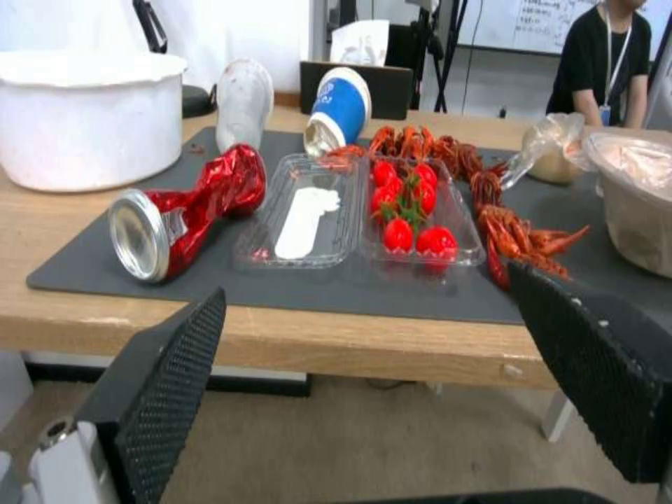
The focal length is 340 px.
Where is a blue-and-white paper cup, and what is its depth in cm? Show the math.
Pixel: (341, 107)
Edge pixels: (329, 150), (354, 70)
Size in the image = sqrt((354 - 329)^2 + (150 - 70)^2) = 84 px
True size: about 11.9 cm
Depth = focal length * true size / size in the image = 340 * 11.9 / 84 = 48.2 cm
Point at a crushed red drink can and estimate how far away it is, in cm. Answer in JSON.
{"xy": [159, 228], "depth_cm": 24.9}
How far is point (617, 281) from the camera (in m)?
0.300
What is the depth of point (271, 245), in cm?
31.6
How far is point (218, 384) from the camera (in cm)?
118.3
